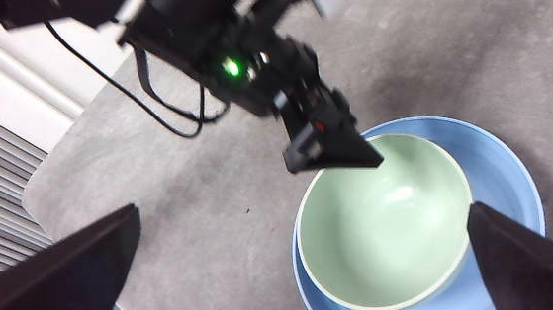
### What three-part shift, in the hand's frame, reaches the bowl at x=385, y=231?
Right 6.7cm / down 15.5cm / forward 20.3cm

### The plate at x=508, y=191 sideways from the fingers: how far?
Right 15.5cm

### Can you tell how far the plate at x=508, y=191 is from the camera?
Around 34.0cm

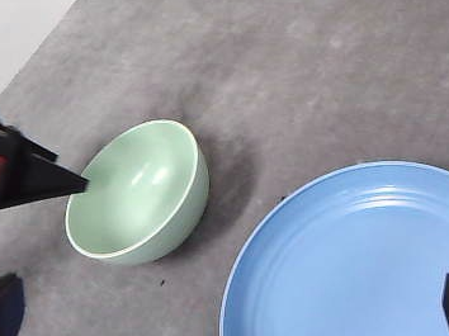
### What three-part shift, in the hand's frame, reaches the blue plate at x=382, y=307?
Right 9.3cm / down 15.0cm / forward 19.7cm

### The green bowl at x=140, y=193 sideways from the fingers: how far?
Left 8.9cm

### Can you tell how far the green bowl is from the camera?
Around 54.3cm

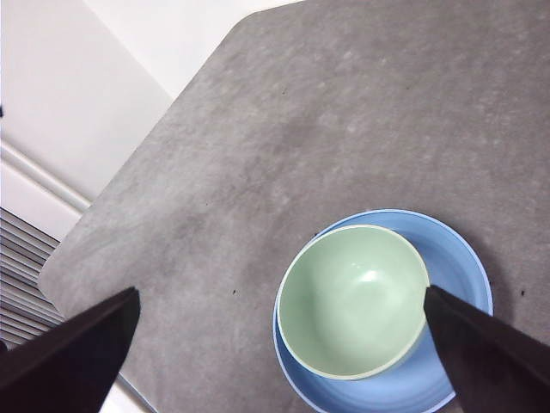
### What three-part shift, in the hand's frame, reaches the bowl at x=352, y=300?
Right 6.8cm / down 14.9cm / forward 21.1cm

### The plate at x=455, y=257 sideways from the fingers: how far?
Right 15.4cm

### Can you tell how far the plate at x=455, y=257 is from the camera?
Around 34.7cm

